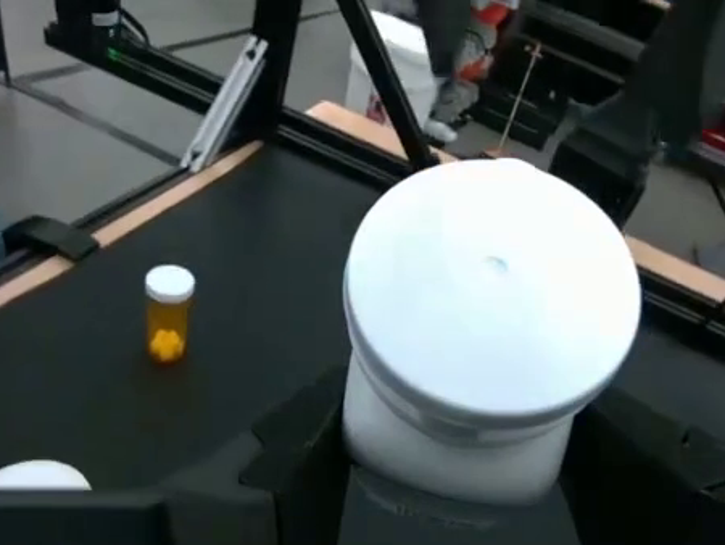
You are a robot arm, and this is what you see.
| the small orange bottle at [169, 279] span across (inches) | 0.9 |
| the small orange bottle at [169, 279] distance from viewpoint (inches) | 11.9 |
